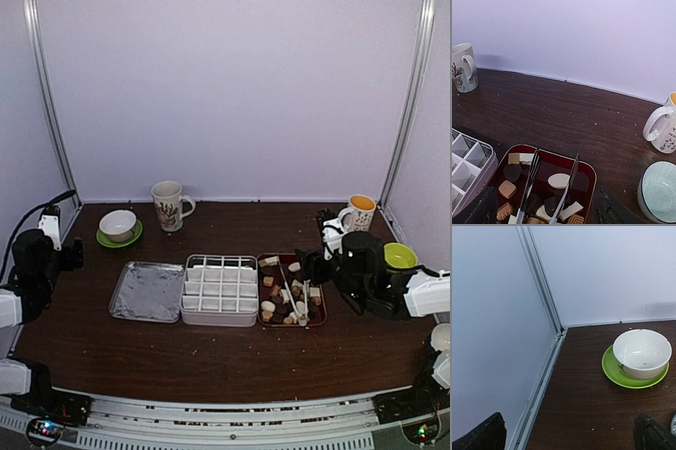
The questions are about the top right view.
Input: For the orange-lined mug near (x=668, y=122), what's the left/right correction for the gripper?
(a) 25 centimetres to the left
(b) 25 centimetres to the right
Output: b
Input: relative position of the ribbed bowl near (x=666, y=191) wrt fingertips in gripper coords
(a) 23 centimetres to the left, 13 centimetres up and 6 centimetres forward
(b) 23 centimetres to the left, 13 centimetres down and 6 centimetres forward
(c) 23 centimetres to the right, 13 centimetres down and 6 centimetres forward
(d) 23 centimetres to the right, 13 centimetres up and 6 centimetres forward
Output: c
Input: Quick one: fingertip distance to the dark red tray near (x=589, y=170)?
(a) 10 centimetres
(b) 19 centimetres
Output: b
Input: How far forward must the end effector still travel before its fingertips draw even with the orange-lined mug near (x=668, y=122)?
(a) 4 centimetres
(b) 2 centimetres
(c) 16 centimetres
(d) 8 centimetres
Output: c
Input: How far does the TCP still need to travel forward to reach the level of the chocolate near (x=559, y=180)?
(a) 11 centimetres
(b) 1 centimetre
(c) 6 centimetres
(d) 3 centimetres
Output: a
Input: Do we move right or left to line up with the chocolate near (x=559, y=180)?
(a) left
(b) right
Output: b
